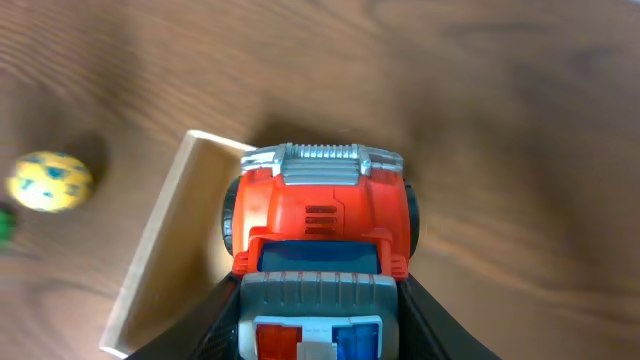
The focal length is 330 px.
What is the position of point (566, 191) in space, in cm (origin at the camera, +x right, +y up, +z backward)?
(25.4, -1.3, -32.7)

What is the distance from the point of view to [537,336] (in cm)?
30.8

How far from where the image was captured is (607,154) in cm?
32.9

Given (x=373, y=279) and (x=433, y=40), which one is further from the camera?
(x=433, y=40)

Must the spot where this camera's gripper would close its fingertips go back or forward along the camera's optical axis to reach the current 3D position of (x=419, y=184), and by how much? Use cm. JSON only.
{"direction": "forward", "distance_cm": 24.9}

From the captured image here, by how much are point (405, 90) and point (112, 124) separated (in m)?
0.350

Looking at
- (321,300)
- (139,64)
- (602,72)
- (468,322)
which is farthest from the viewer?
(139,64)

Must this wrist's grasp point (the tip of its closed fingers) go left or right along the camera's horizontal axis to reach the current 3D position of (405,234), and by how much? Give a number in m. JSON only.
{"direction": "right", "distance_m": 0.026}

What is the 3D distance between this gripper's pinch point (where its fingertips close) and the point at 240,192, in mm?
38

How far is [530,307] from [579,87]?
0.773 feet

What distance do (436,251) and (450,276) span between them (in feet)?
0.090

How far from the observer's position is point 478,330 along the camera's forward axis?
31.4cm

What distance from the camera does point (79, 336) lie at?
35.3cm

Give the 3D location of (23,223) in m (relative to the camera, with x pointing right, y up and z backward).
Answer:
(-0.349, -0.053, -0.382)

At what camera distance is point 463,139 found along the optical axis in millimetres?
346

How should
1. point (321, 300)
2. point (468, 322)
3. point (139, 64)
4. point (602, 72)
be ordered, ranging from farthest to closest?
point (139, 64) > point (602, 72) > point (468, 322) > point (321, 300)

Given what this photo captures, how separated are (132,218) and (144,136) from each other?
97mm

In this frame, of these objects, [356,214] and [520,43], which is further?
[520,43]

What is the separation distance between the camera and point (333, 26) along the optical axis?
38.1 cm

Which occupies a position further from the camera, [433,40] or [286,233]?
[433,40]

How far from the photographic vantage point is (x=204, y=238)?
0.347m

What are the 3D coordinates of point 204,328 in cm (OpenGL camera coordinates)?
(-2.2, -2.9, -6.3)

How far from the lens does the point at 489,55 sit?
0.356 m

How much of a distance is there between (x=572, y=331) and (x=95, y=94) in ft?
1.915

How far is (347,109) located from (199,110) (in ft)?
0.570

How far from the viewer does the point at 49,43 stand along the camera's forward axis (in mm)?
420

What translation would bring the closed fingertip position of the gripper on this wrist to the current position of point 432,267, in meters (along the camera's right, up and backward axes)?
(0.117, -0.055, -0.234)
